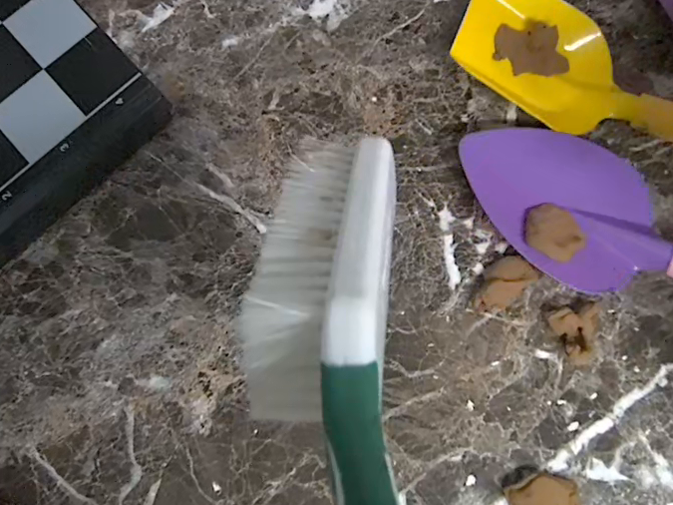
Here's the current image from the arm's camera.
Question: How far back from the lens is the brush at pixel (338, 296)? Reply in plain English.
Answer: About 0.127 metres.

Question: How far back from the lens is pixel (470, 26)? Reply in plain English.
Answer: About 0.341 metres.

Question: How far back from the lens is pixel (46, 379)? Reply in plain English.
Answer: About 0.316 metres.

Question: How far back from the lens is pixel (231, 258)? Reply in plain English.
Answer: About 0.329 metres.

